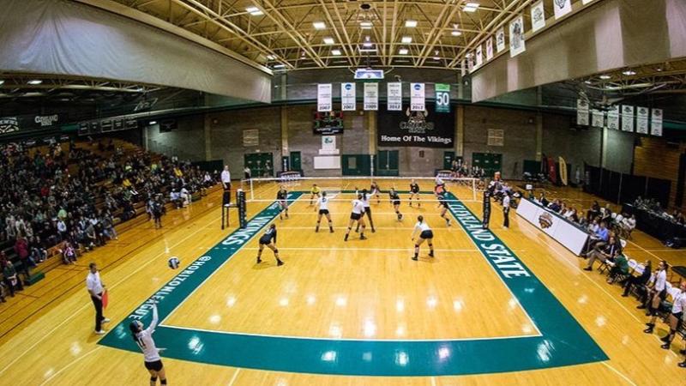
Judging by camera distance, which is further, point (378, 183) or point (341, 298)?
point (378, 183)

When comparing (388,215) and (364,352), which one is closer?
(364,352)

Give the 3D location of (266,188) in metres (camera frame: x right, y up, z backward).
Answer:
(-6.24, 0.38, -32.62)

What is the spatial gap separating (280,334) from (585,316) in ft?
26.3

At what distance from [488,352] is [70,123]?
122 feet

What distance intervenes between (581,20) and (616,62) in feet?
10.2

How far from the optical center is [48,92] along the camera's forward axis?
99.8 ft

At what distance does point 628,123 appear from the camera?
83.3 ft

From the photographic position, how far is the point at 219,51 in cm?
2327

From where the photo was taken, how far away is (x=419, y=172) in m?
37.6

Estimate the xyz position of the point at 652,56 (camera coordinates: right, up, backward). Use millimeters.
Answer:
(9067, 4001, -11734)

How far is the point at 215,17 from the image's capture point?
19.6m

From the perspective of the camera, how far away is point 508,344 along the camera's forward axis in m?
9.30

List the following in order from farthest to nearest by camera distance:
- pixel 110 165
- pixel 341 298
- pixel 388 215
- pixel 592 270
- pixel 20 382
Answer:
pixel 110 165 > pixel 388 215 > pixel 592 270 > pixel 341 298 > pixel 20 382

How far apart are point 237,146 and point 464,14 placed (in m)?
23.9

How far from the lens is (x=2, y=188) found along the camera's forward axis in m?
21.1

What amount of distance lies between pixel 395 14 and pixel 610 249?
534 inches

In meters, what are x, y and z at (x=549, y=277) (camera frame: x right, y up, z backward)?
(6.87, -2.81, -13.37)

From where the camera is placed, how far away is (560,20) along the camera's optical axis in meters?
16.7

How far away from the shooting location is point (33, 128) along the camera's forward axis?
30859 millimetres

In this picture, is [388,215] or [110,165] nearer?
[388,215]

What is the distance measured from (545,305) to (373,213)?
1251 cm

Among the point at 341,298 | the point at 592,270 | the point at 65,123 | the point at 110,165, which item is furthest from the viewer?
the point at 65,123
